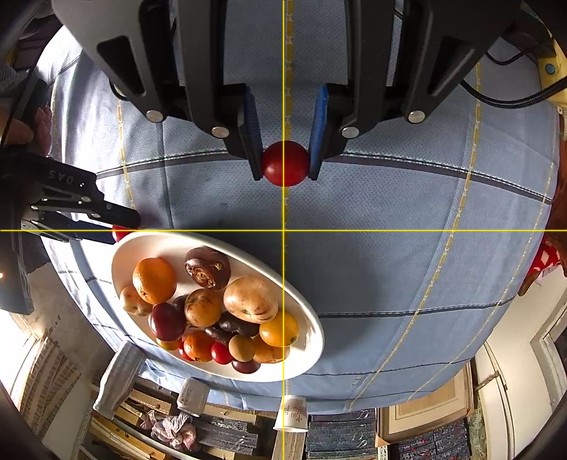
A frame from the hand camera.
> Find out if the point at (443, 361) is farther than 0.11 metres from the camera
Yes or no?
Yes
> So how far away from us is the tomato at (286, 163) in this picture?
0.107 metres
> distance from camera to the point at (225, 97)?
0.065 metres
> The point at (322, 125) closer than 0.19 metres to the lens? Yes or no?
Yes
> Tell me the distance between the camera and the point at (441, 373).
0.288 metres
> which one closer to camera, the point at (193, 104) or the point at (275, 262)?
The point at (193, 104)
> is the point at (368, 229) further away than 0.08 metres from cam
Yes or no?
Yes
